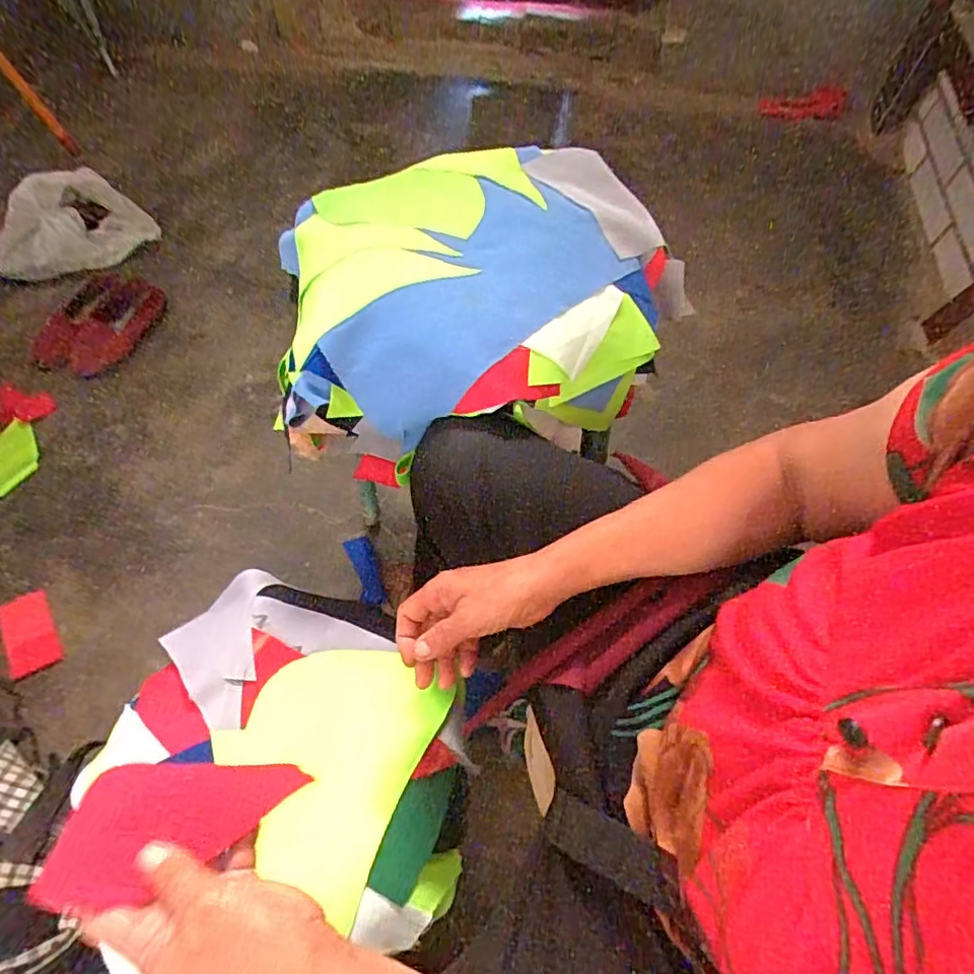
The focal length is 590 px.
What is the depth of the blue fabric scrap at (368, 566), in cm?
99.7
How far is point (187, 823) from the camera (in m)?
0.36
